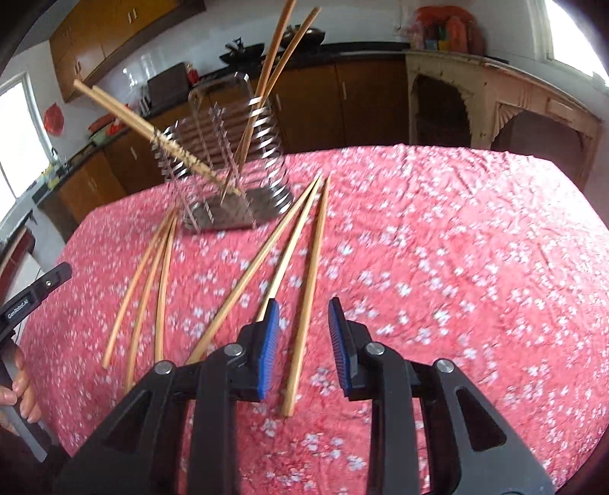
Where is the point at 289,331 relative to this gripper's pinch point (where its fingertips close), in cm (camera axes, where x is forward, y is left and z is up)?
(3.5, 1.2, -2.5)

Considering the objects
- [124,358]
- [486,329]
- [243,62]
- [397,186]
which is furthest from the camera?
[243,62]

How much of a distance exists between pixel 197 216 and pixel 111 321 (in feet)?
0.579

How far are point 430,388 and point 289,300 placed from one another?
13.5 cm

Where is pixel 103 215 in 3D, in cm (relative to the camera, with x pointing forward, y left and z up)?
(40.6, 48.4, 7.9)

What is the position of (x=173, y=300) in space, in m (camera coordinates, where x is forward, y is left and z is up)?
(0.202, 0.129, -0.051)

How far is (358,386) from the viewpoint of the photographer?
0.065 meters

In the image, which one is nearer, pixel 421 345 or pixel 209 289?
pixel 421 345

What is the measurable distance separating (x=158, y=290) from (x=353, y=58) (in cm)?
133.8

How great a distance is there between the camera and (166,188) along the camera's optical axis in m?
0.391

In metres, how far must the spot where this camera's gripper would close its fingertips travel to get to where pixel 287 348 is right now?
0.045

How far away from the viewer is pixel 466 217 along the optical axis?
0.209m

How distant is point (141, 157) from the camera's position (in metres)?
1.378

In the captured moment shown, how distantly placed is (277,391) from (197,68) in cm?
214.3

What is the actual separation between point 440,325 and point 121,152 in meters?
2.114

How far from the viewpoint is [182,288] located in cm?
21.1

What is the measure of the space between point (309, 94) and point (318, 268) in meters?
1.259

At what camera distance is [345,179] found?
28.7 centimetres

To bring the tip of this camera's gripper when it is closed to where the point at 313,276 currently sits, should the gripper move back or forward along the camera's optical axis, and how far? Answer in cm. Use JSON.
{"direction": "forward", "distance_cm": 6.1}

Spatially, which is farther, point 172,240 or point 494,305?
point 172,240

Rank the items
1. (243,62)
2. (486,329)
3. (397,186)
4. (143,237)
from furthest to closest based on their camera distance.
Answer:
(243,62)
(143,237)
(397,186)
(486,329)

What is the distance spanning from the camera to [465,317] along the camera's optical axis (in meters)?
0.140

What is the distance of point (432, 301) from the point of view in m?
0.156

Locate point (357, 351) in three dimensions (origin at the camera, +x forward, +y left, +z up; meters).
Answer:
(0.078, -0.019, -0.037)

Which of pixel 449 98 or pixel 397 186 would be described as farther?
pixel 449 98

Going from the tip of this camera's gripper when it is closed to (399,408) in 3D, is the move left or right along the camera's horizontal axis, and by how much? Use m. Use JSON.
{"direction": "right", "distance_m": 0.025}

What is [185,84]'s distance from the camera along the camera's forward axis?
137.9cm
